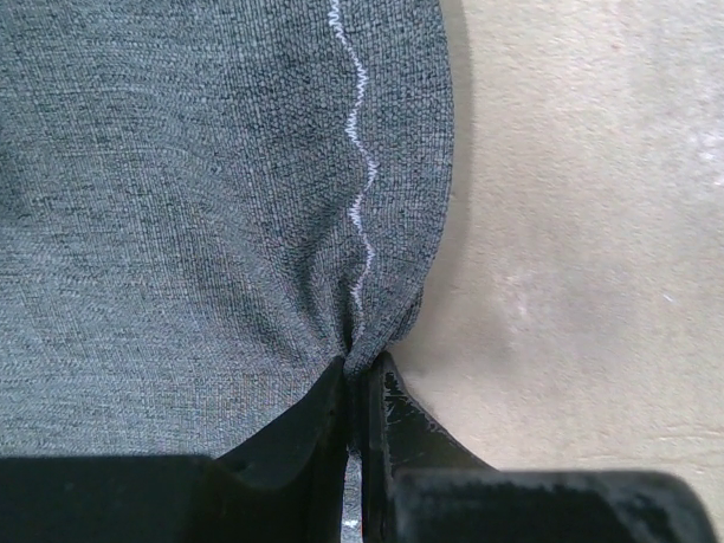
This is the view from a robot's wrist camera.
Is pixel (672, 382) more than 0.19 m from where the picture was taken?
No.
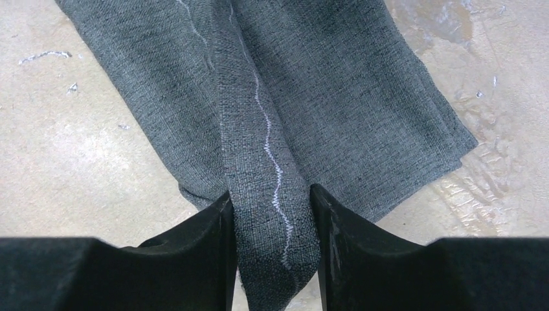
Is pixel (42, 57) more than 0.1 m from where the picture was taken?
Yes.
